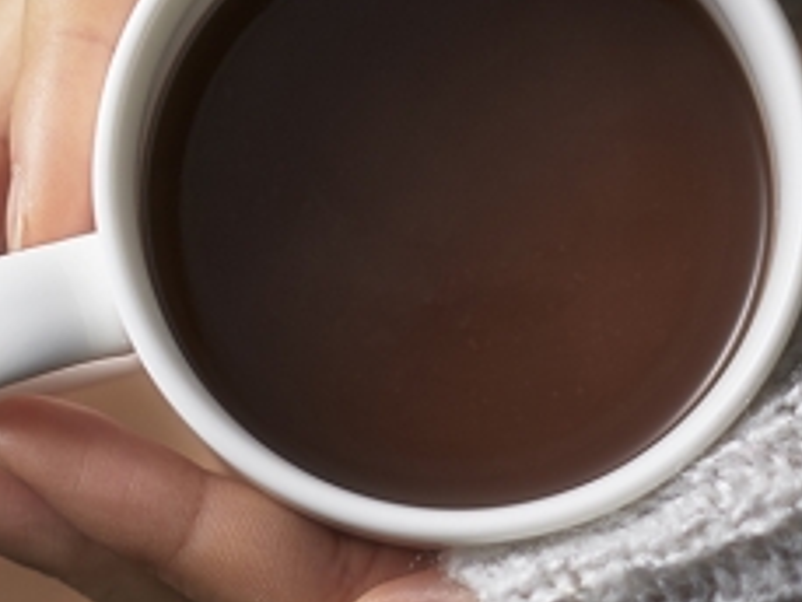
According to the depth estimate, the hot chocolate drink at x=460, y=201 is 300 millimeters from the camera.
